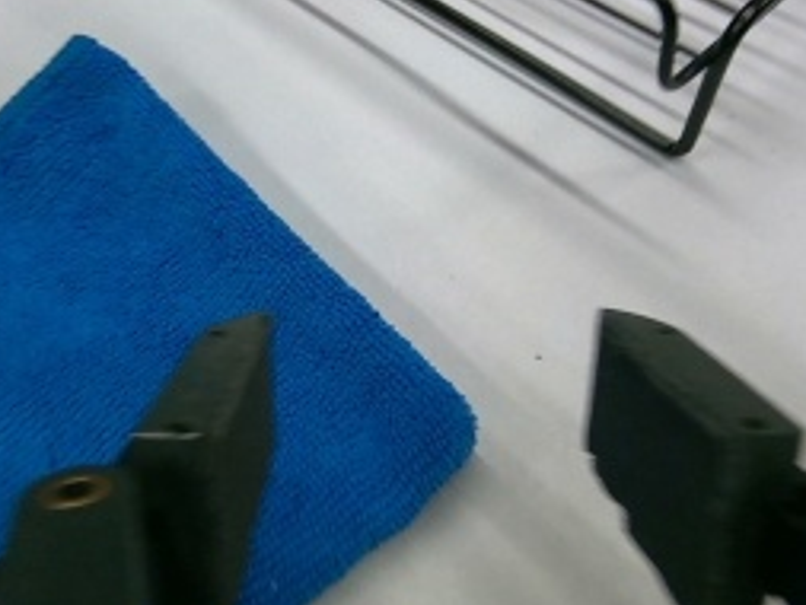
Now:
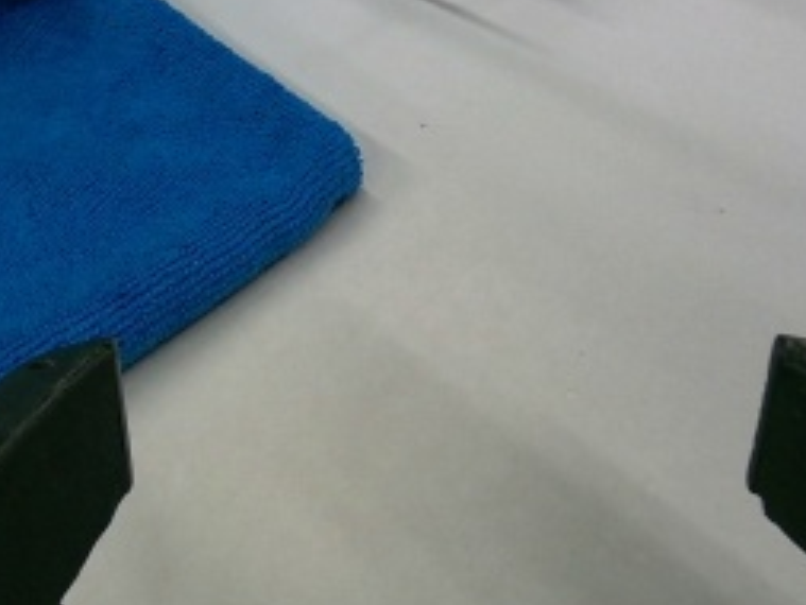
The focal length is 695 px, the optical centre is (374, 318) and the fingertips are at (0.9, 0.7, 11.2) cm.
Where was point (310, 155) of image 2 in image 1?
[417, 431]
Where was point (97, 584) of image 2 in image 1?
out of view
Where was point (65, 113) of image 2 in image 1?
[95, 302]
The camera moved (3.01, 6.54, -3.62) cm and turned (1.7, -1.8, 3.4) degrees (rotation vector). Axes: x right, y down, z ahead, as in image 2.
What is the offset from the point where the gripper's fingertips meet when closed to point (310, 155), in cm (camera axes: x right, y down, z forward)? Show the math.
Match in image 1: (417, 431)
Lens distortion: small
Without the rotation = (417, 431) rotated by (-1.7, 1.8, -3.4) degrees = (447, 449)
Shift in y = 449 - 155 = 294 px
Pixels from centre = 449 - 318 = 131 px
Depth = (focal length * move down - pixels from centre * move ahead) / shift = (695 * 6.54 - 131 * (-3.62)) / 294 = (4545.3 - (-474.22)) / 294 = 5019.52 / 294 = 17.1 cm
Right of the camera = (x - centre x) * depth / focal length = (310 - 374) * 17.1 / 695 = -1.6 cm
Down from the camera = (y - centre y) * depth / focal length = (155 - 318) * 17.1 / 695 = -4.0 cm
Offset = (right, down, depth) - fingertips = (-1.6, -4.0, 17.1) - (0.9, 0.7, 11.2) = (-2.5, -4.7, 5.9) cm
Between the fingers? no
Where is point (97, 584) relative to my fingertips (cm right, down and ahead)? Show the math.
Match in image 1: out of view, so can't triangulate
Depth ~ 14.1 cm
Right of the camera = (x - centre x) * depth / focal length = (97 - 374) * 14.1 / 695 = -5.6 cm
Down from the camera = (y - centre y) * depth / focal length = (584 - 318) * 14.1 / 695 = 5.4 cm
Offset = (right, down, depth) - fingertips = (-5.6, 5.4, 14.1) - (0.9, 0.7, 11.2) = (-6.5, 4.7, 2.9) cm
Between the fingers? no
